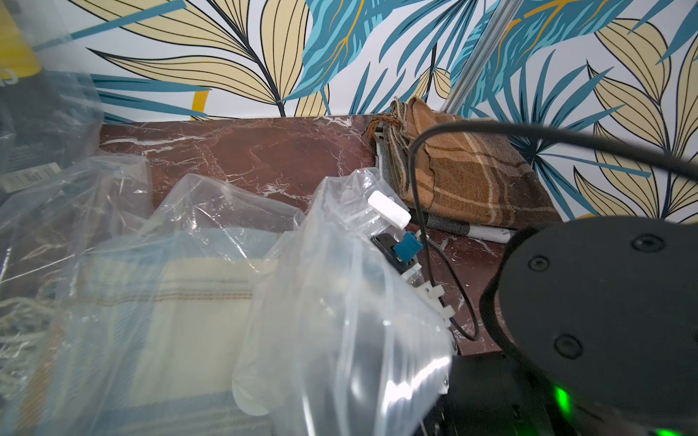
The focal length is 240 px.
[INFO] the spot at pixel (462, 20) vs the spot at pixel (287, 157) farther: The spot at pixel (462, 20).
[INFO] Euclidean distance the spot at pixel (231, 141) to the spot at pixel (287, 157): 9.2 centimeters.
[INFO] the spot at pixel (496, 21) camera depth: 60.8 centimeters.
